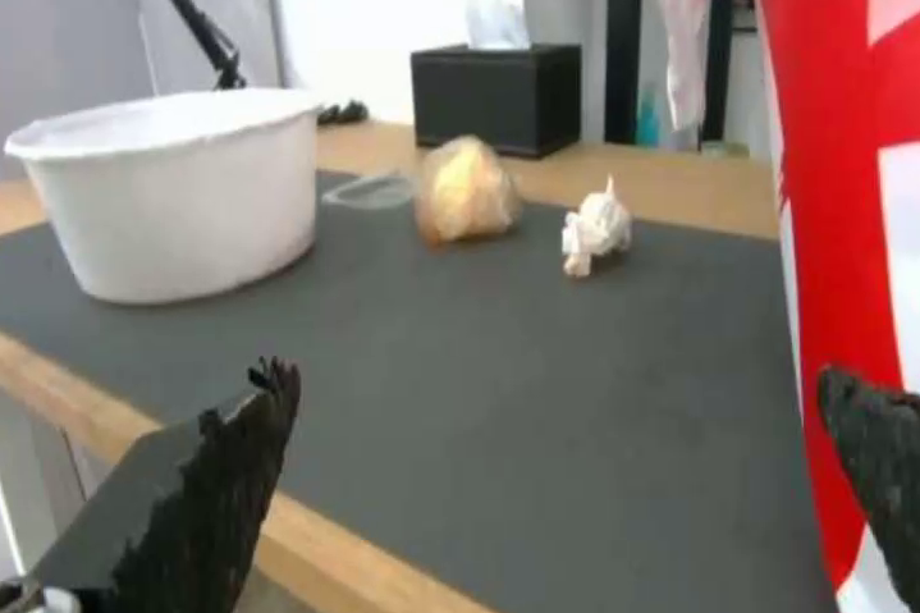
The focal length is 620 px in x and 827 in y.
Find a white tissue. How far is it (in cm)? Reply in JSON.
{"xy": [600, 228], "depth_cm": 46.5}
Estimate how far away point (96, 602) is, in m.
0.073
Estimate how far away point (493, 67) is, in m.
0.779
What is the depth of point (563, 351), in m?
0.384
